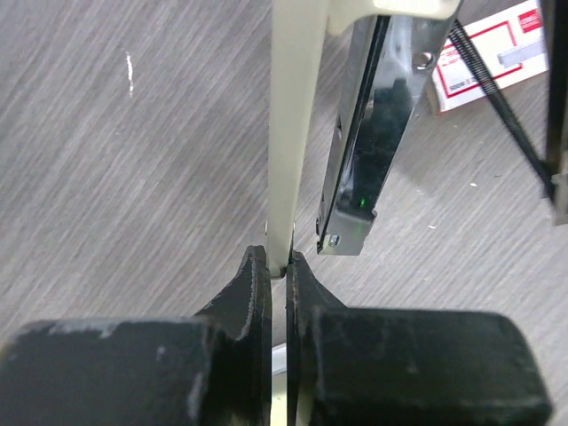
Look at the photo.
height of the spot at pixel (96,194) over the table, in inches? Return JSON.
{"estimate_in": 0.0}
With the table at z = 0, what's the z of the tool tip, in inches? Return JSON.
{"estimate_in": 2.6}
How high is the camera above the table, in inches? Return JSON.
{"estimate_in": 8.3}
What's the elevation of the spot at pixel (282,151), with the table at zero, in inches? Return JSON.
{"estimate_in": 5.3}
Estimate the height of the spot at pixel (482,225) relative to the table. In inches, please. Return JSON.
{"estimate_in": 0.0}
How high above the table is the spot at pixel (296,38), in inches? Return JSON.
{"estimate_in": 6.0}
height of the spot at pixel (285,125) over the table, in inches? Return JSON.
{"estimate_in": 5.5}
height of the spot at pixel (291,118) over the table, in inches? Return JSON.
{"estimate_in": 5.6}
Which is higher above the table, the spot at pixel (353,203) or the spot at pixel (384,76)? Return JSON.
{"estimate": "spot at pixel (384,76)"}
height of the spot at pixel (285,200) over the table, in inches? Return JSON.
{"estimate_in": 4.8}
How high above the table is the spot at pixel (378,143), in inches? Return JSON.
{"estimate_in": 4.1}
